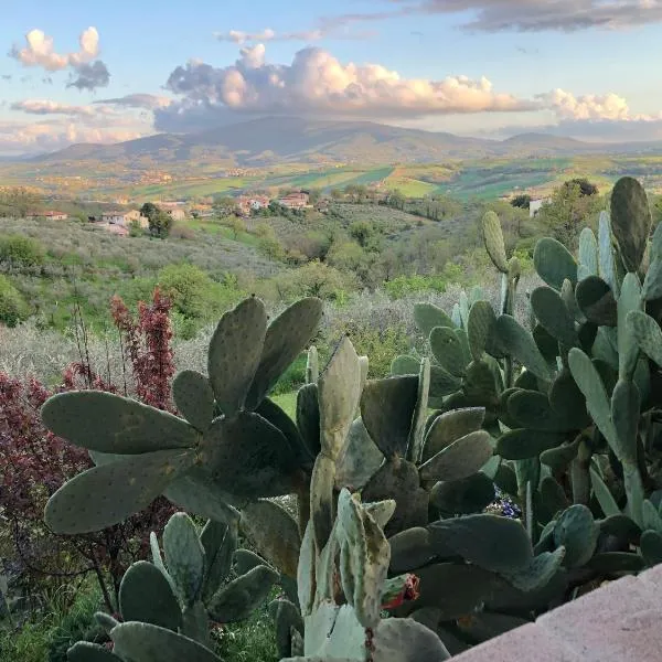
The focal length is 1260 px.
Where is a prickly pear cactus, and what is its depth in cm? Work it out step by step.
Position in the image: (194, 442)
Edges: (46, 515), (320, 315)
Apparent size = √((320 - 46)² + (515 - 315)²) = 339 px
Physical size ≈ 81.4 cm
Depth = focal length · physical size / apparent size = 1260 · 81.4 / 339 = 302.5 cm
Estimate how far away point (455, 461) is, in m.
3.145
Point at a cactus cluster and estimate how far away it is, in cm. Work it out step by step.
Position in the image: (183, 593)
Edges: (73, 661), (249, 551)
Apparent size = √((249 - 73)² + (661 - 551)²) = 208 px
Physical size ≈ 57.6 cm
Depth = focal length · physical size / apparent size = 1260 · 57.6 / 208 = 348.9 cm
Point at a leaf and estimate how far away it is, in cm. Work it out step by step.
Position in the image: (115, 424)
Edges: (41, 410), (198, 438)
Apparent size = √((198 - 41)² + (438 - 410)²) = 159 px
Physical size ≈ 37.3 cm
Depth = focal length · physical size / apparent size = 1260 · 37.3 / 159 = 295.6 cm
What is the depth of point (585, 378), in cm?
352.8
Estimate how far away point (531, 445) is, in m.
3.858
